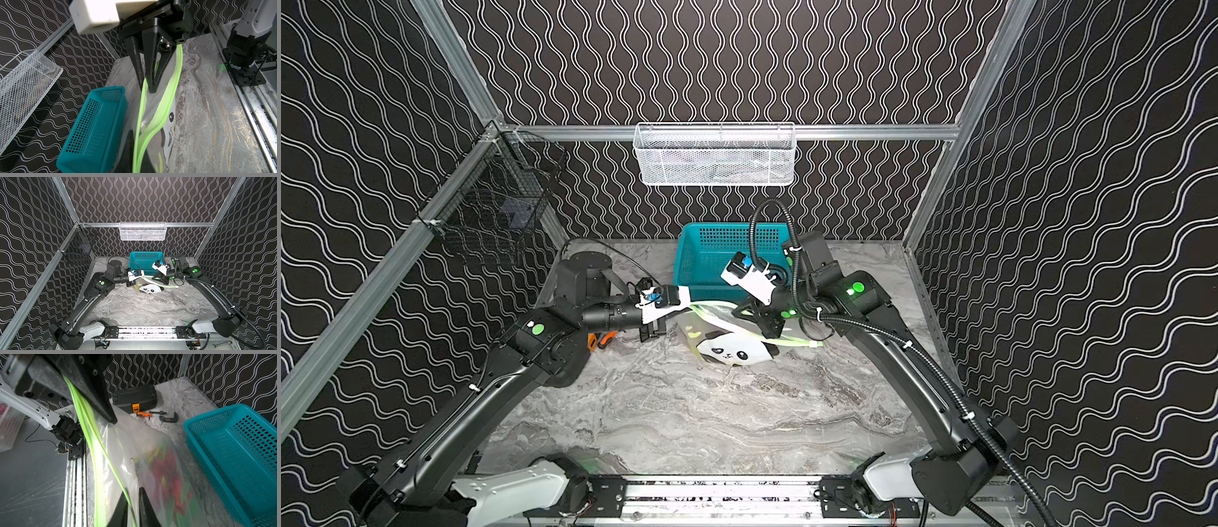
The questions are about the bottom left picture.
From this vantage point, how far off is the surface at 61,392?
3.5 inches.
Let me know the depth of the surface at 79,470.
Maybe 17.1 inches.
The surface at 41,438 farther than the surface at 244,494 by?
8.4 inches, approximately.
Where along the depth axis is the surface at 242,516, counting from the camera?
Its depth is about 9.0 inches.
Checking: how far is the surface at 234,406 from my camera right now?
Depth: 15.1 inches.
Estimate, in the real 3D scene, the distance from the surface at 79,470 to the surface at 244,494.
Around 24.9 inches.
